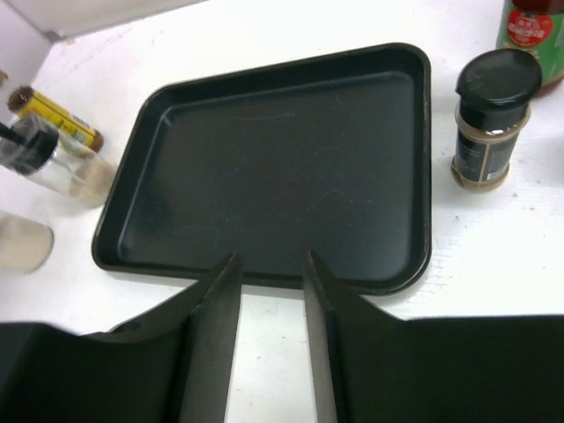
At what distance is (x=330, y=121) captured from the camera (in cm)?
34.9

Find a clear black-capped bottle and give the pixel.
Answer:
(48, 163)

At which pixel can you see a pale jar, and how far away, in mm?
(19,242), 403 mm

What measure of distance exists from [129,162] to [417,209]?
1.080 feet

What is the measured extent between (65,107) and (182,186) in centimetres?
33.5

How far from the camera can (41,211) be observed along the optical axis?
0.475 meters

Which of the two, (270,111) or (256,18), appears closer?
(270,111)

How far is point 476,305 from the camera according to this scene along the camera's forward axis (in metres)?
0.240

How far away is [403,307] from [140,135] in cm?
36.0

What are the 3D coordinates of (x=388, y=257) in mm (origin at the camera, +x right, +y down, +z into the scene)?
(83, 34, 274)

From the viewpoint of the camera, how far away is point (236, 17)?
48.3 cm

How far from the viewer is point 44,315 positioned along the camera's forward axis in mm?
394

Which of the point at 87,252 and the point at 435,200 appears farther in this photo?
the point at 87,252

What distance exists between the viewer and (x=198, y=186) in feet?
1.251

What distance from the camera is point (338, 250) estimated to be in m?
0.292

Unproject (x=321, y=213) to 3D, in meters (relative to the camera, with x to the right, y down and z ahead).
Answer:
(0.034, -0.001, 0.312)

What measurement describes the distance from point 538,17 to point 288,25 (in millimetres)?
286

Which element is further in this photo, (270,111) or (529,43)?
(270,111)

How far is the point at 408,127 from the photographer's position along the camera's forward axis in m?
0.313
